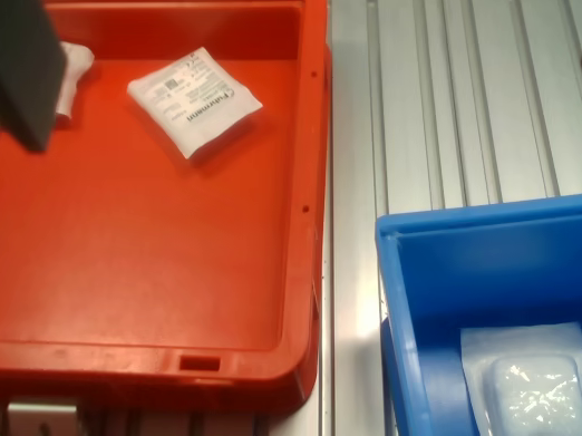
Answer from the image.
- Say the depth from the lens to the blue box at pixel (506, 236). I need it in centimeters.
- That's 35.1 centimeters.
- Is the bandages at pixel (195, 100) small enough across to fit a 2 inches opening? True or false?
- False.
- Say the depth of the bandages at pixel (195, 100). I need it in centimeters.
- That's 51.3 centimeters.
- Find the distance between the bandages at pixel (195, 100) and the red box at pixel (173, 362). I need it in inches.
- Just about 8.5 inches.
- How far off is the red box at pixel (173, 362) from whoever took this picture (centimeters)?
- The red box at pixel (173, 362) sits about 35.8 centimeters away.
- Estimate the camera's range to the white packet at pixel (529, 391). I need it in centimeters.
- The camera is 37.9 centimeters from the white packet at pixel (529, 391).
